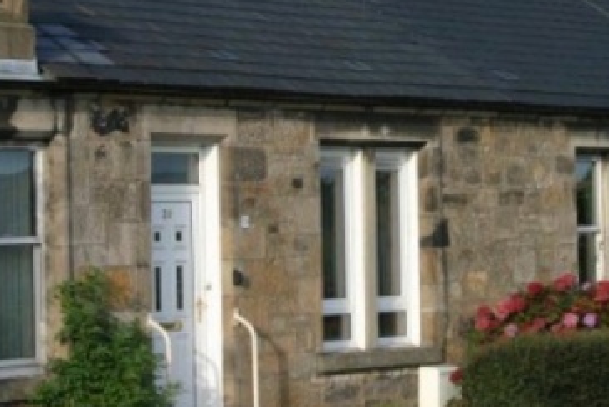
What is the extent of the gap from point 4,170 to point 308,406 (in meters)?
3.88

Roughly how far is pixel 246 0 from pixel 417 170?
2226 mm

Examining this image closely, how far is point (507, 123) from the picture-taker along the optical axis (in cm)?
2246

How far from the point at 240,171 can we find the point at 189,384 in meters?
1.82

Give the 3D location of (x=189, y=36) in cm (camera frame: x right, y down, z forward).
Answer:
(-98, -143, 1998)

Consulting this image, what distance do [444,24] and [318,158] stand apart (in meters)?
3.90

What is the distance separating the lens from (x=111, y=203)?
60.8 feet

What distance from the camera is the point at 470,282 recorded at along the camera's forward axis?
872 inches

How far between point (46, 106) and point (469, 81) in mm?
5518

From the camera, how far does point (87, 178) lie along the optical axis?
60.1 feet

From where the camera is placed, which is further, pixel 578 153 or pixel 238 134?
pixel 578 153

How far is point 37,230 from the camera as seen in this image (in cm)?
1809

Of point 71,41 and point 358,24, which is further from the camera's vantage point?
point 358,24

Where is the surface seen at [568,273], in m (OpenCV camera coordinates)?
(2.62, 0.70, 23.12)

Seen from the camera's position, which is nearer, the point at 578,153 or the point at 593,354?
the point at 593,354

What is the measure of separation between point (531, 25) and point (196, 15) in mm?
5848

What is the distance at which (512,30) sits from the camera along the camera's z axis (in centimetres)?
2480

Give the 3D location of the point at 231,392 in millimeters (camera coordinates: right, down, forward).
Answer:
(-609, 1586, 19705)

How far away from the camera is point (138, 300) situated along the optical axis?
18730 millimetres

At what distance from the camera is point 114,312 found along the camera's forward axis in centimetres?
1847

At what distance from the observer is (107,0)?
2000 centimetres
